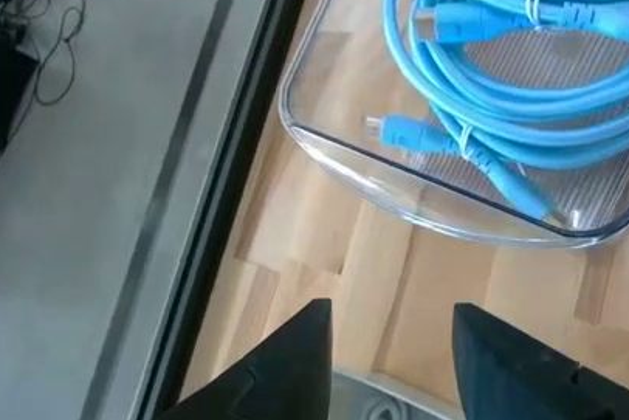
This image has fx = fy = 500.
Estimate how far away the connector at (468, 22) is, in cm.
21.7
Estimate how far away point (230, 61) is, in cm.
177.8
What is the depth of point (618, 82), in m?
0.203
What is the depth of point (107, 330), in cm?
174.3
